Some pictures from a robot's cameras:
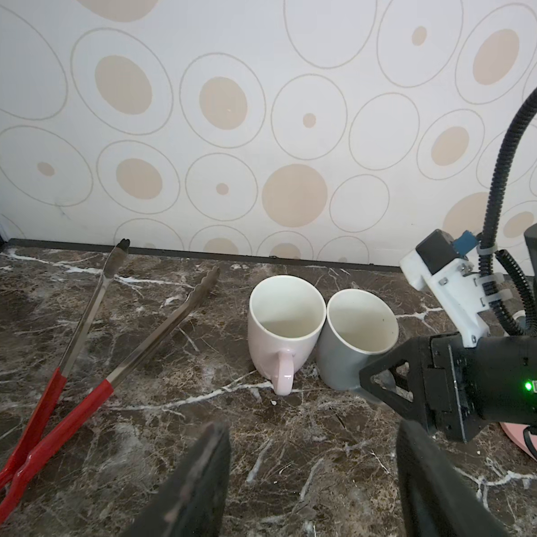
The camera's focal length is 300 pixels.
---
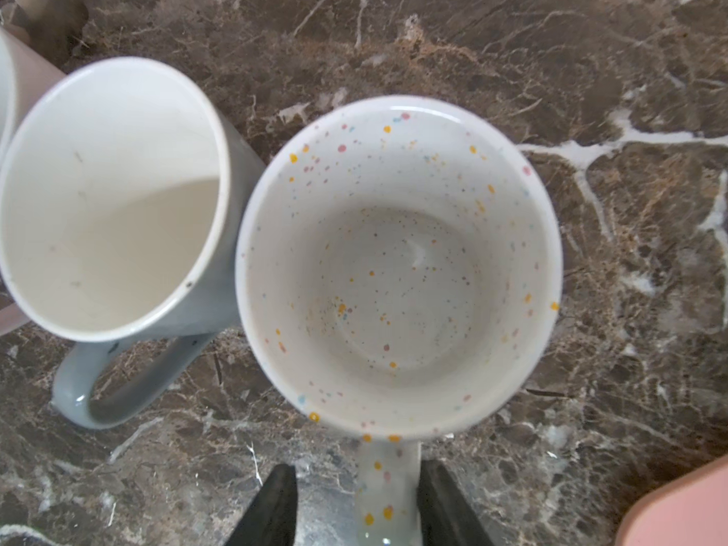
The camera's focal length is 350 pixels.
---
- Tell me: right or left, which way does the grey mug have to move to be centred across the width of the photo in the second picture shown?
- right
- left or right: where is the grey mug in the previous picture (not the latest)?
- right
